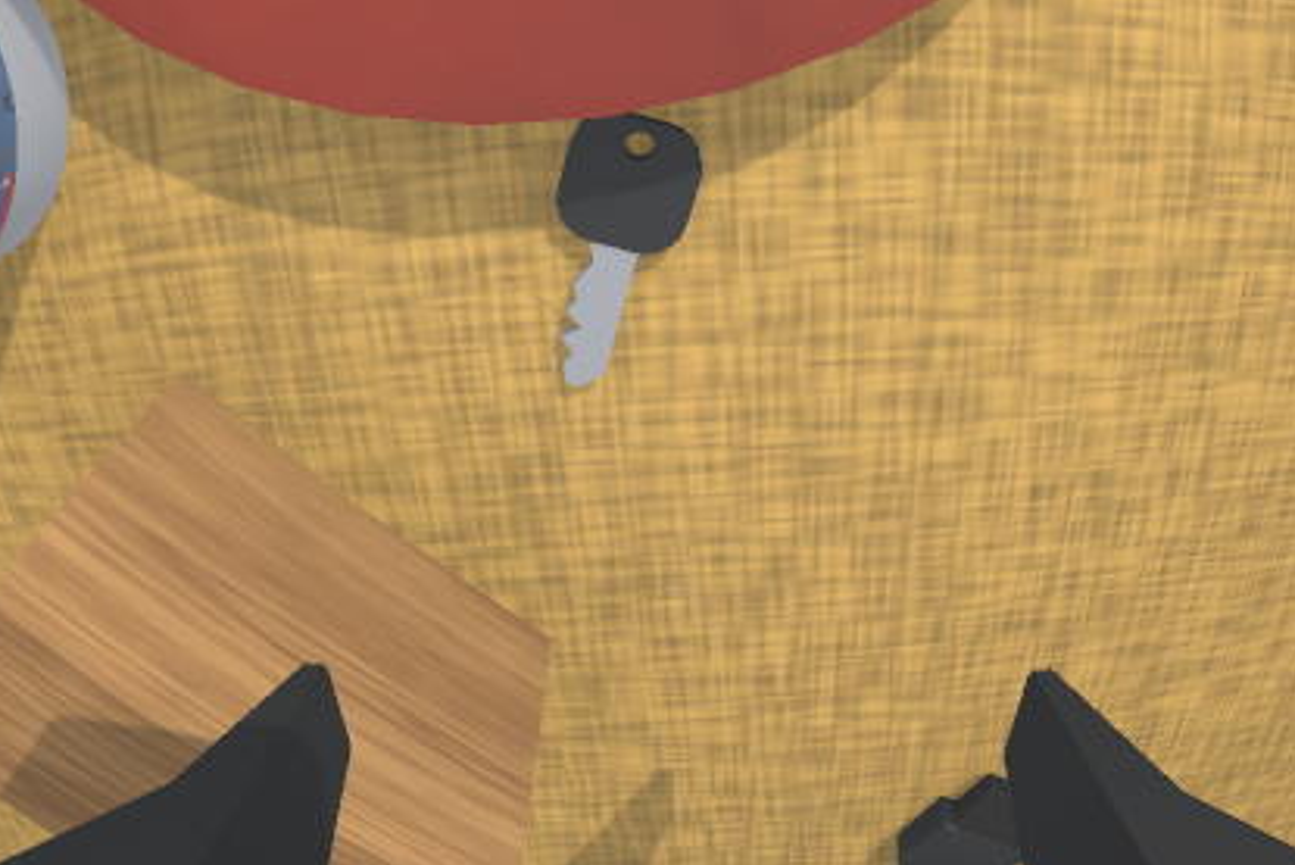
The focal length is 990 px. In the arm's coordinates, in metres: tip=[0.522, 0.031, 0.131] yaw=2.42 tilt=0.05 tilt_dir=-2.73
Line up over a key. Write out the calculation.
Key: pixel (619, 220)
Going straight down, the gripper lands at: (672, 459)
Error right in the image ≈ -0.008 m
Error up in the image ≈ 0.041 m
Image right, in the arm's axes = (cos(yaw), sin(yaw)) = (cos(2.42), sin(2.42)) = (-0.751, 0.661)
Image up, in the arm's axes = (-sin(yaw), cos(yaw)) = (-0.661, -0.751)
Move = error right * image right + error up * image up = -0.008 * (-0.751, 0.661) + 0.041 * (-0.661, -0.751) = (-0.021, -0.036) m
Goal = tip + move = (0.522, 0.031) + (-0.021, -0.036) = (0.501, -0.005) m
Distance to move = sqrt((-0.021)^2 + (-0.036)^2) = 0.042 m
Lined up before moving (within 0.02 m)? 0.042 >= 0.02, so no
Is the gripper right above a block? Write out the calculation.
Block: pixel (219, 619)
Going straight down, the gripper lands at: (672, 459)
Error right in the image ≈ -0.063 m
Error up in the image ≈ -0.003 m
Image right, in the arm's axes = (cos(yaw), sin(yaw)) = (cos(2.42), sin(2.42)) = (-0.751, 0.661)
Image up, in the arm's axes = (-sin(yaw), cos(yaw)) = (-0.661, -0.751)
Move = error right * image right + error up * image up = -0.063 * (-0.751, 0.661) + (-0.003) * (-0.661, -0.751) = (0.049, -0.039) m
Goal = tip + move = (0.522, 0.031) + (0.049, -0.039) = (0.571, -0.008) m
Distance to move = sqrt(0.049^2 + (-0.039)^2) = 0.063 m
Lined up (within 0.02 m)? 0.063 >= 0.02, so no
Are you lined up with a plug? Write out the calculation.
Plug: pixel (962, 841)
Going straight down, the gripper lands at: (672, 459)
Error right in the image ≈ 0.063 m
Error up in the image ≈ -0.091 m
Image right, in the arm's axes = (cos(yaw), sin(yaw)) = (cos(2.42), sin(2.42)) = (-0.751, 0.661)
Image up, in the arm's axes = (-sin(yaw), cos(yaw)) = (-0.661, -0.751)
Move = error right * image right + error up * image up = 0.063 * (-0.751, 0.661) + (-0.091) * (-0.661, -0.751) = (0.013, 0.110) m
Goal = tip + move = (0.522, 0.031) + (0.013, 0.110) = (0.535, 0.141) m
Distance to move = sqrt(0.013^2 + 0.110^2) = 0.111 m
Lined up (within 0.02 m)? 0.111 >= 0.02, so no
